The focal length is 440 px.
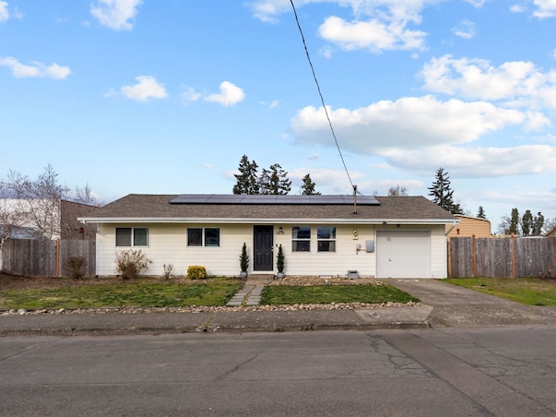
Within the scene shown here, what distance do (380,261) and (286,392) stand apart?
13932 millimetres

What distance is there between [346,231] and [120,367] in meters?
13.1

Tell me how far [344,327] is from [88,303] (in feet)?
23.1

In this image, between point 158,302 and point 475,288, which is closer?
point 158,302

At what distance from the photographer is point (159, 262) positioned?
1833 centimetres

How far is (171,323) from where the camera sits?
9305mm

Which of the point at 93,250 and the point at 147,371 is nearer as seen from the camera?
the point at 147,371

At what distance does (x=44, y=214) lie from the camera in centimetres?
2539

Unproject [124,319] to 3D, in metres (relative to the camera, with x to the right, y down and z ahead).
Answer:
(-3.37, 2.45, 9.76)

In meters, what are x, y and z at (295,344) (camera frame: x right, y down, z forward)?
(0.31, 2.39, 7.76)

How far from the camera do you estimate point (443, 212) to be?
18.5m

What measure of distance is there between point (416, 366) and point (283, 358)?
195 cm

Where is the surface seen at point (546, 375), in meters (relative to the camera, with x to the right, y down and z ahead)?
(3.53, 2.19, 5.80)

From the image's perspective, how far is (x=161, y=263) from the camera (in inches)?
721

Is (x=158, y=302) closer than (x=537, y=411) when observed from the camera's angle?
No

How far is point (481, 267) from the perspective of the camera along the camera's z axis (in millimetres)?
18694

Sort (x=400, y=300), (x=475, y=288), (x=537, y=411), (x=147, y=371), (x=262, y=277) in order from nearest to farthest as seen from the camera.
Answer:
(x=537, y=411), (x=147, y=371), (x=400, y=300), (x=475, y=288), (x=262, y=277)

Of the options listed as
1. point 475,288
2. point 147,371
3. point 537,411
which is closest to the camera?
point 537,411

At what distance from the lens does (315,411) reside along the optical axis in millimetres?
4566

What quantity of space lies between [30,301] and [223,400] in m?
9.87

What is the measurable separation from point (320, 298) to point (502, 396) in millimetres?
7590

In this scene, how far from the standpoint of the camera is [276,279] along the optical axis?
17.5 meters

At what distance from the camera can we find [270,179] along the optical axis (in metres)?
52.5
